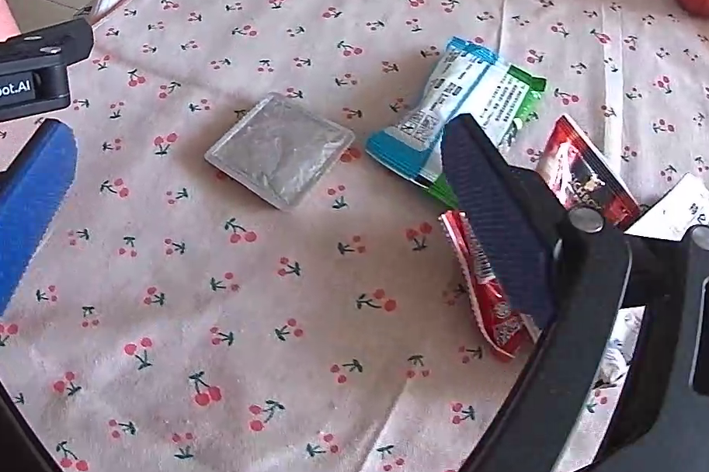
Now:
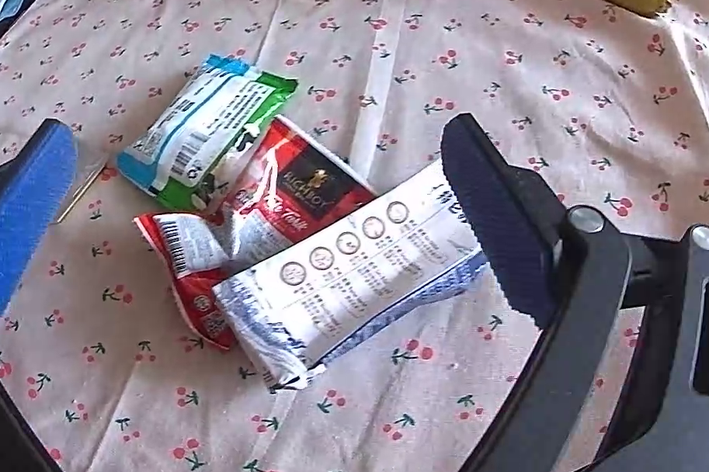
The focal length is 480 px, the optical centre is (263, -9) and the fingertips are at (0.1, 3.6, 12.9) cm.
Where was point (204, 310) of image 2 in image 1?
[502, 317]
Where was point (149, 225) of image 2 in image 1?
[453, 221]
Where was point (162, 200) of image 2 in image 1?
[435, 193]
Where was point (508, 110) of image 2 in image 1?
out of view
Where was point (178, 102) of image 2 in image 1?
[444, 84]
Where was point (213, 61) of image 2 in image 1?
[459, 45]
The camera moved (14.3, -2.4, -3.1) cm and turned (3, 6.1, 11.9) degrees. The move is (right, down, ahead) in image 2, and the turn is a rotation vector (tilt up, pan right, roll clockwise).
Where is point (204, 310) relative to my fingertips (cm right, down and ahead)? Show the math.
Same point in image 1: (502, 317)
Lens distortion: too large to triangulate
Estimated depth ≈ 18.8 cm
Right of the camera ≈ -2.8 cm
Down from the camera ≈ 15.0 cm
From the fingertips = (right, down, depth) - fingertips = (-2.8, 15.0, 18.8) - (0.1, 3.6, 12.9) = (-2.9, 11.4, 5.9) cm
Between the fingers? no
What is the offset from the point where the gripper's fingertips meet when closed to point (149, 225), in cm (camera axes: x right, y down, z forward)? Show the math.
Same point in image 1: (453, 221)
Lens distortion: too large to triangulate
Estimated depth ≈ 21.8 cm
Right of the camera ≈ -5.8 cm
Down from the camera ≈ 11.9 cm
From the fingertips = (right, down, depth) - fingertips = (-5.8, 11.9, 21.8) - (0.1, 3.6, 12.9) = (-5.9, 8.3, 8.9) cm
Between the fingers? no
